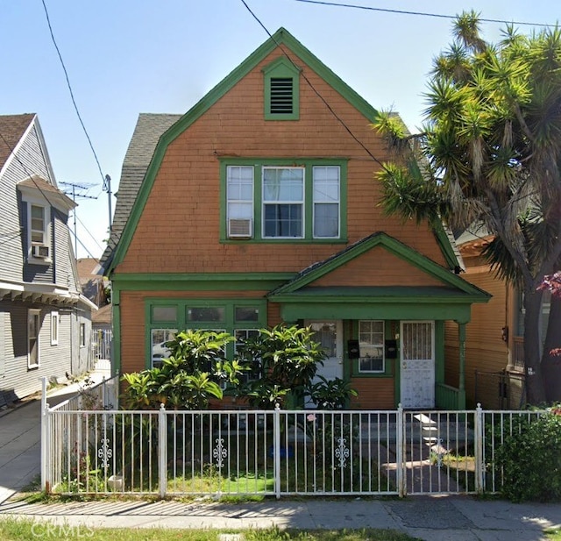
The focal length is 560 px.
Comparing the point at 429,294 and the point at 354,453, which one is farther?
the point at 429,294

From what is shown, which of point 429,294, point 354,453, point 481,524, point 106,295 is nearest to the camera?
point 481,524

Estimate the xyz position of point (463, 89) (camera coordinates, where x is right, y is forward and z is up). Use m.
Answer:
(2.94, 9.00, 2.91)

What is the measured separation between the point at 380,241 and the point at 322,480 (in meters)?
5.25

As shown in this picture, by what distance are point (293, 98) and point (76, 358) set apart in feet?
53.5

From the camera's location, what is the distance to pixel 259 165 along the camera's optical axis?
12297mm

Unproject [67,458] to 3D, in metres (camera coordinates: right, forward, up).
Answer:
(-2.86, 7.54, -2.53)

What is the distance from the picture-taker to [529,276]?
9.35 m

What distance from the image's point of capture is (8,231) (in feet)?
51.3

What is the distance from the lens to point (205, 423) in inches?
369

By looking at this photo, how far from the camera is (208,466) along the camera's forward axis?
8547mm

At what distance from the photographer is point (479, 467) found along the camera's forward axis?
7.46 metres

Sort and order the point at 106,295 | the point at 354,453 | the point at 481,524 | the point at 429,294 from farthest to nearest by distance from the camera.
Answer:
the point at 106,295, the point at 429,294, the point at 354,453, the point at 481,524

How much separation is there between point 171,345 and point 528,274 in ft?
19.6

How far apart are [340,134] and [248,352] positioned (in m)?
5.87

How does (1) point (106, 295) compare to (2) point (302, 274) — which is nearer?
(2) point (302, 274)

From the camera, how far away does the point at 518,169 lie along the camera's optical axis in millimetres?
9406

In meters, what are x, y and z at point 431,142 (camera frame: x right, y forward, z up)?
(2.53, 9.37, 2.14)

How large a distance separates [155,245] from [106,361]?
21931mm

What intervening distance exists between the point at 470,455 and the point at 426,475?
1761 millimetres

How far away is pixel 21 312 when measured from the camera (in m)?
17.1

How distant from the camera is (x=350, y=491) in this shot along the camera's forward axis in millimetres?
7422
